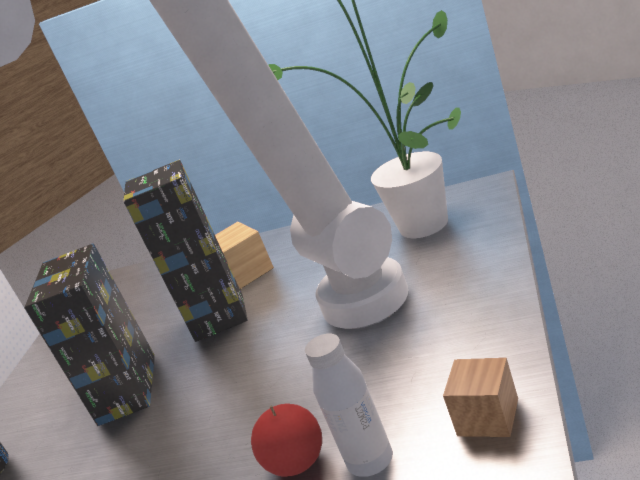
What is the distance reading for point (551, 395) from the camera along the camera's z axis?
2.237 ft

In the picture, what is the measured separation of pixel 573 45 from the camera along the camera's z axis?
11.251 feet

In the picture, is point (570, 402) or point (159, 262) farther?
point (570, 402)

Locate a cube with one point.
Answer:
[244, 253]

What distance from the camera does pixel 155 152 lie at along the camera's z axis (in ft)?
4.745

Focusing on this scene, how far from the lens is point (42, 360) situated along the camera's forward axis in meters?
1.066

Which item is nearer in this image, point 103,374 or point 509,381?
point 509,381

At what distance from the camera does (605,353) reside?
195.2 centimetres

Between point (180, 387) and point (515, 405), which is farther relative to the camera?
point (180, 387)

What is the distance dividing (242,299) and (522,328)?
0.380 metres

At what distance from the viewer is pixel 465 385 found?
65.9cm

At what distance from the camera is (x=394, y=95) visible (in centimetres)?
133.2

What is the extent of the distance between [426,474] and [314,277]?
39.8 centimetres

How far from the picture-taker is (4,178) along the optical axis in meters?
4.206

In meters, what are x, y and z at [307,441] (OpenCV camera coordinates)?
(-0.011, 0.176, 0.679)

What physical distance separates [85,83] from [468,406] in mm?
1012

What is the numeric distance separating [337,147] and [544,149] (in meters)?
1.877

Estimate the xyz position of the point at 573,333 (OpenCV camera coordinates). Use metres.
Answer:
(0.671, 0.247, 2.058)
